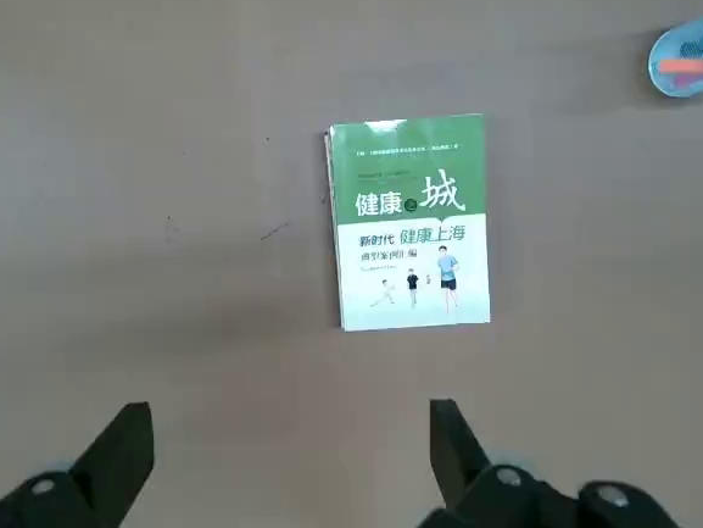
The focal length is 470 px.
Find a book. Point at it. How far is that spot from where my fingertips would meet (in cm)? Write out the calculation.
Where the fingertips would meet: at (294, 402), depth ~ 15.6 cm
Book: at (407, 177), depth ~ 53.6 cm
Forward = object depth - fingertip depth = 53.6 - 15.6 = 38.0 cm
Right of the fingertips ~ 10.7 cm
Down from the fingertips ~ -12.3 cm
Distance = sqrt(forward**2 + right**2 + down**2) = sqrt(38.0**2 + 10.7**2 + (-12.3)**2) = 41.3 cm
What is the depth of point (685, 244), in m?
0.592
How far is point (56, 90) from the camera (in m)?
0.563
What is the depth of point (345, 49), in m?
0.560
